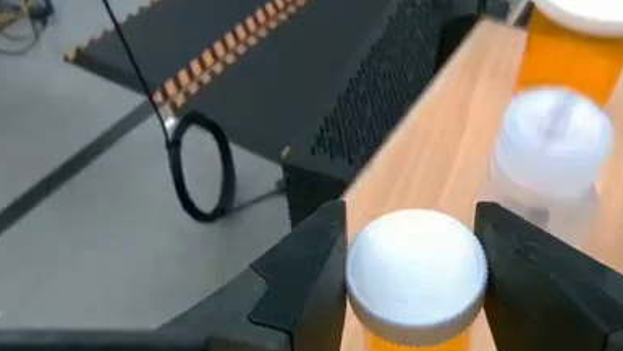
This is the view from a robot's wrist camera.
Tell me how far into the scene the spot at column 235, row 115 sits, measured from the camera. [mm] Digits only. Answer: 1693
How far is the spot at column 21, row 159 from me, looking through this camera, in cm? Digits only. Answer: 162.8
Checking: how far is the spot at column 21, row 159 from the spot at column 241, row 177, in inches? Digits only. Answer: 26.3
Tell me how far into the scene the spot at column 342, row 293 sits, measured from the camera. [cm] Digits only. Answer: 9.6
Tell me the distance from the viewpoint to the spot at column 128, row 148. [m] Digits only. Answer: 1.632
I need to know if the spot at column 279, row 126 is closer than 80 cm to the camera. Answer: no
